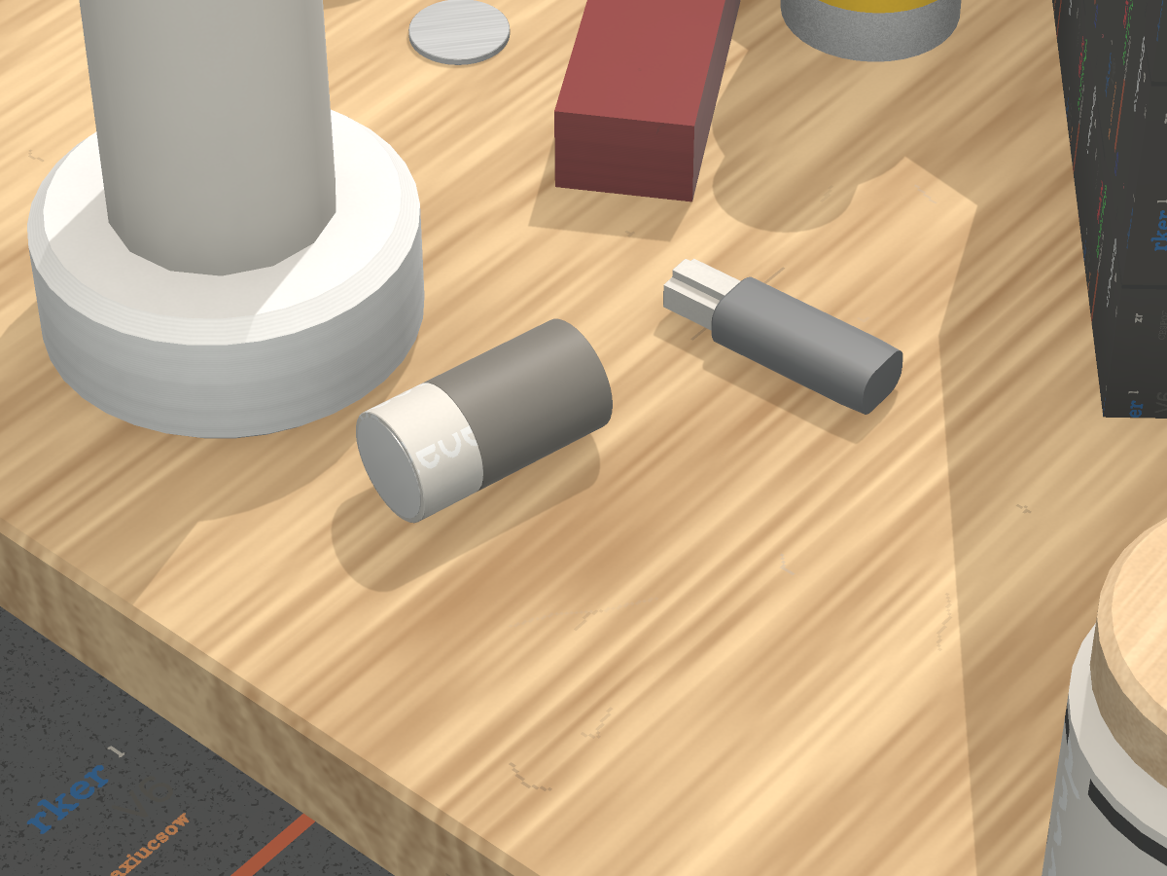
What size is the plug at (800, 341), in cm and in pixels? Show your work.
Real size ≈ 5.8 cm
Edges: (671, 277), (893, 388)
Apparent size = √((893 - 671)² + (388 - 277)²) = 248 px
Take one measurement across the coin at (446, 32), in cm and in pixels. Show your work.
Real size ≈ 2.5 cm
Edges: (408, 32), (509, 32)
Apparent size = 509 - 408 = 101 px
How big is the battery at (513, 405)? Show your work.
Real size ≈ 5.5 cm
Edges: (370, 477), (600, 362)
Apparent size = √((600 - 370)² + (477 - 362)²) = 257 px
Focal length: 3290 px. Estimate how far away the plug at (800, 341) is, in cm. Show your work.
Depth = focal length × real size / apparent size = 3290 × 5.8 / 248 = 76.9 cm
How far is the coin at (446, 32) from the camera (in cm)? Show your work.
Depth = focal length × real size / apparent size = 3290 × 2.5 / 101 = 81.4 cm
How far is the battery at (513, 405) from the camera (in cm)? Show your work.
Depth = focal length × real size / apparent size = 3290 × 5.5 / 257 = 70.4 cm
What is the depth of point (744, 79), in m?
0.815
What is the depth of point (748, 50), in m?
0.824
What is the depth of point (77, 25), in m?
0.832
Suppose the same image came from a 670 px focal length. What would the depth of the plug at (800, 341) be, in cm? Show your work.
Depth = focal length × real size / apparent size = 670 × 5.8 / 248 = 15.7 cm
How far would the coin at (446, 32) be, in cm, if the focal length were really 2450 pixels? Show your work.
Depth = focal length × real size / apparent size = 2450 × 2.5 / 101 = 60.6 cm
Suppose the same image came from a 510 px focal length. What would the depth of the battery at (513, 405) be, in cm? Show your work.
Depth = focal length × real size / apparent size = 510 × 5.5 / 257 = 10.9 cm
